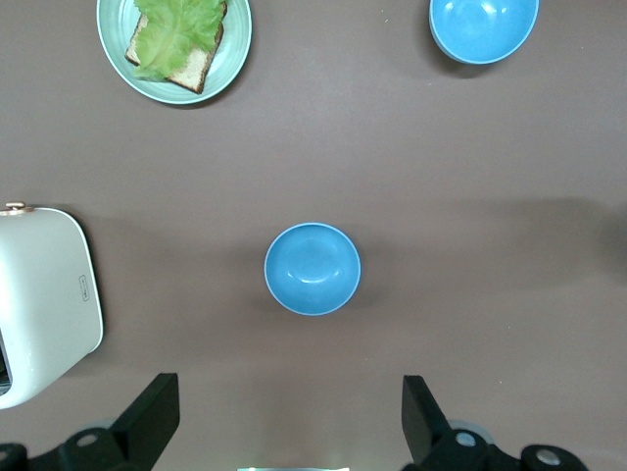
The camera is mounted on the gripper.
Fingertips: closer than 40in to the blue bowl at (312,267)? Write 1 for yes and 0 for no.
1
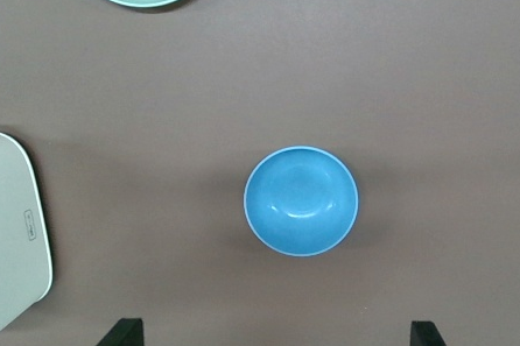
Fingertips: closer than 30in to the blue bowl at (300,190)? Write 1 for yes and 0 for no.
1
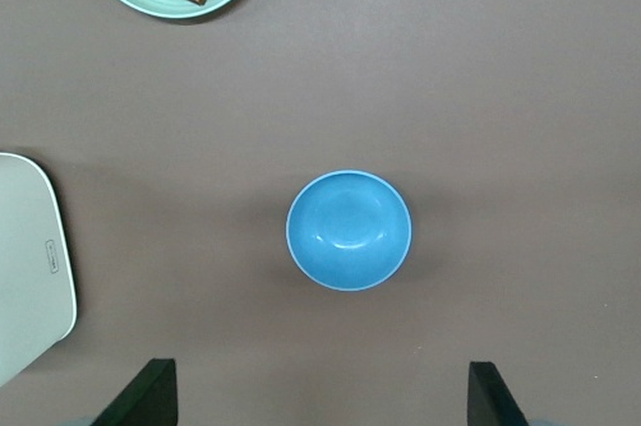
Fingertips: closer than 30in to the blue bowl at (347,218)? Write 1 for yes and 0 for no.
1
